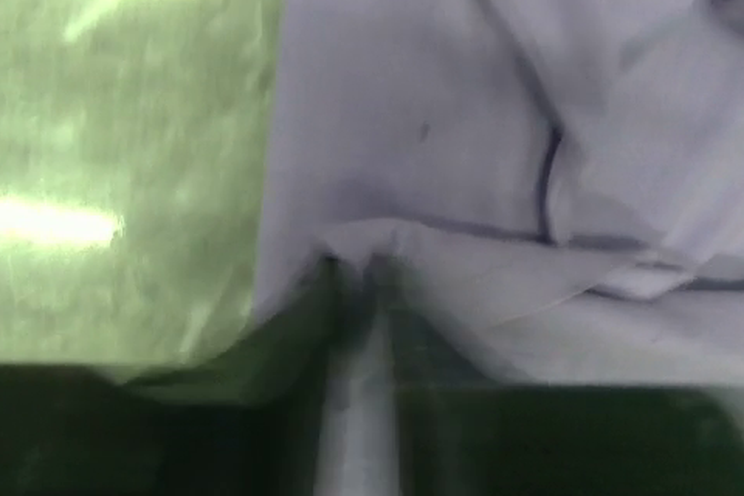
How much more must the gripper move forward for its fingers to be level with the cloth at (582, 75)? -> About 56 mm.
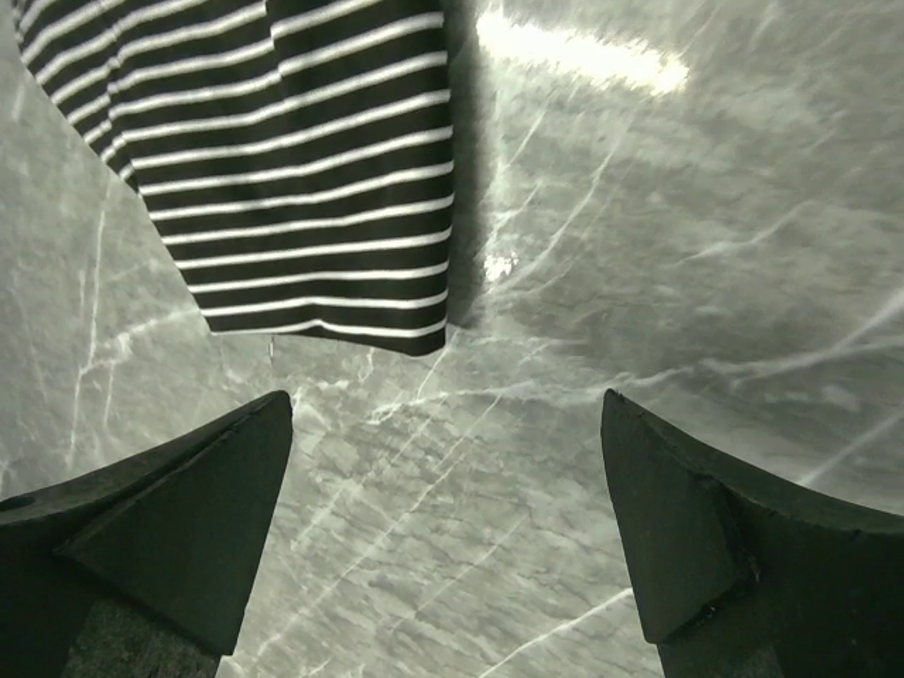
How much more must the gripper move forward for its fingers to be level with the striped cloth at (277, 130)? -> About 83 mm.
